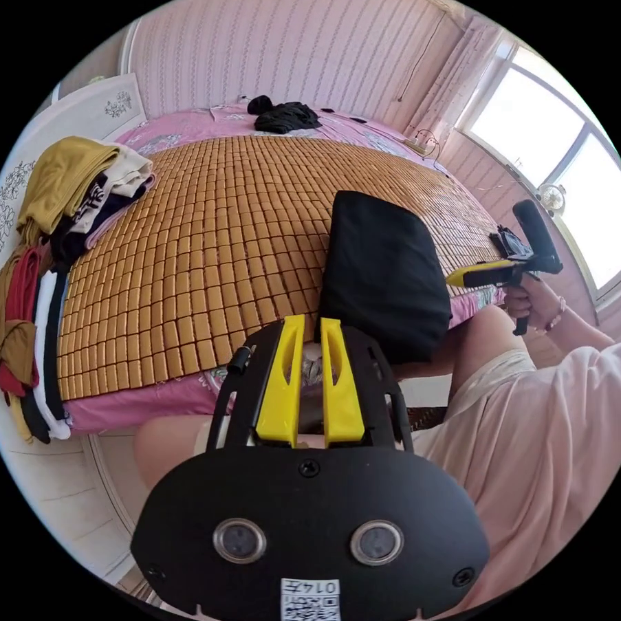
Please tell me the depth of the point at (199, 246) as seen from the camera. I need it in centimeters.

Roughly 29.2 centimeters.

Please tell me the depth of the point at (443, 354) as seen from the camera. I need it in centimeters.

Roughly 48.6 centimeters.

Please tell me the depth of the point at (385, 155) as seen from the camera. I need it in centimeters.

Roughly 72.0 centimeters.

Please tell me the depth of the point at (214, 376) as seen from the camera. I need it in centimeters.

Roughly 22.2 centimeters.

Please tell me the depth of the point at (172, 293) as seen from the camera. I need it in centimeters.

Roughly 24.9 centimeters.

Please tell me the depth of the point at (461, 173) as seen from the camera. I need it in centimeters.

Roughly 116.9 centimeters.

